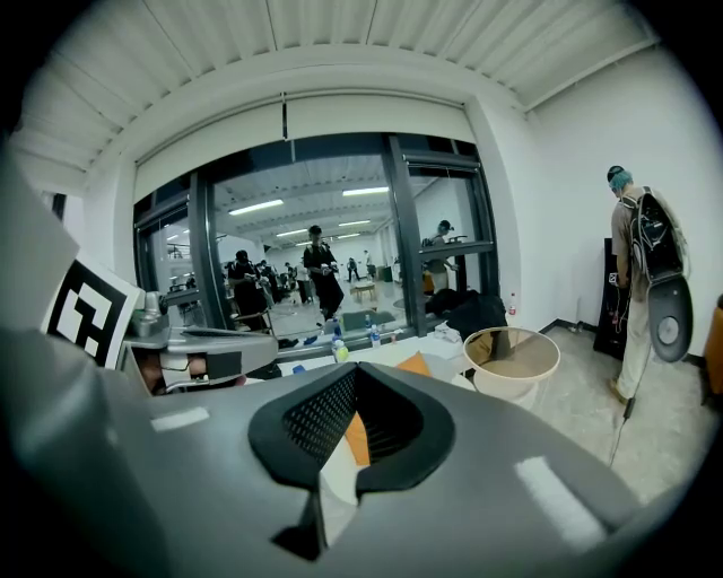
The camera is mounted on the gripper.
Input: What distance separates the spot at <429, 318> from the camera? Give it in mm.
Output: 1524 millimetres
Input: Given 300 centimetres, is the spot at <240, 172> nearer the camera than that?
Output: Yes
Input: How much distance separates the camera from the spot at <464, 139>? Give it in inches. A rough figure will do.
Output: 45 inches
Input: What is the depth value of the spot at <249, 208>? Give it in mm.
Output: 2867 millimetres
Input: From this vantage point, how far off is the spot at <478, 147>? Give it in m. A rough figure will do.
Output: 1.19 metres
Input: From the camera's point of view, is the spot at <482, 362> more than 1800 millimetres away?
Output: No
